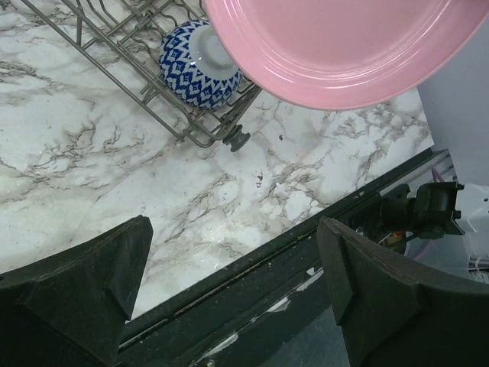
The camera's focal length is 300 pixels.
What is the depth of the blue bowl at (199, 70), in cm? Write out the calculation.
Real span ≈ 10.6 cm
Edge pixels: (173, 30), (221, 105)
Span in pixels = √((221 − 173)² + (105 − 30)²) = 89 px
Depth = focal length × real span ÷ span in pixels = 300 × 10.6 ÷ 89 = 35.7 cm
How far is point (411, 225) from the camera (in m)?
0.519
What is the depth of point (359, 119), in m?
0.592
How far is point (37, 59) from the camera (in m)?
0.321
